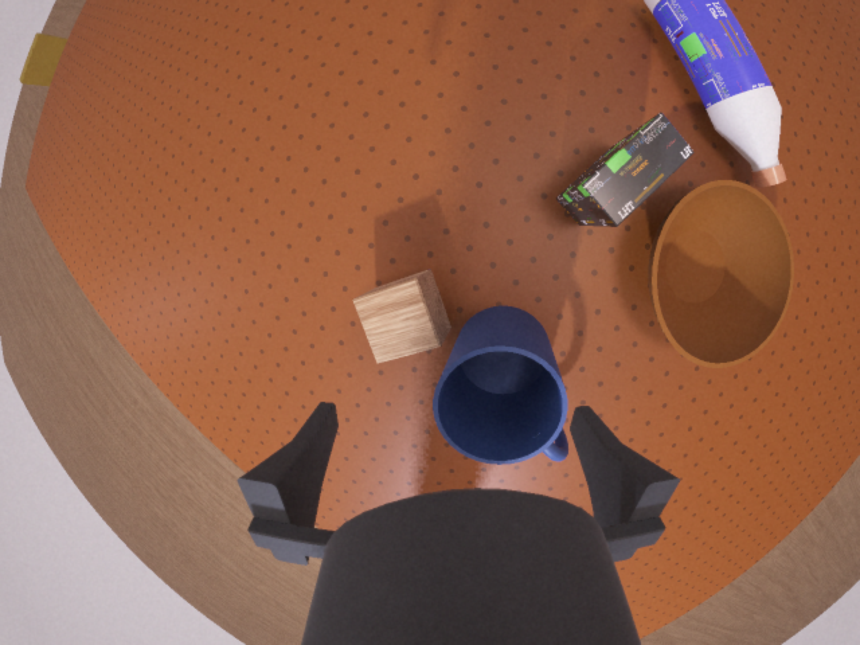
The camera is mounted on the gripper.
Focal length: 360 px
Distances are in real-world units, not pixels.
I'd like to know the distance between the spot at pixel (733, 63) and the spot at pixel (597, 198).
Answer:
17.6 cm
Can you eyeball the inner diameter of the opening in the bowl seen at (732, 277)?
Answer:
12.7 cm
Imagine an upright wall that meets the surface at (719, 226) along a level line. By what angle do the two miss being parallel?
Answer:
42 deg
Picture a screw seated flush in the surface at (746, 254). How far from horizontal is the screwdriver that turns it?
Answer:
38 deg
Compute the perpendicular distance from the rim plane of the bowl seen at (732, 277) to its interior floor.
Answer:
5.6 cm
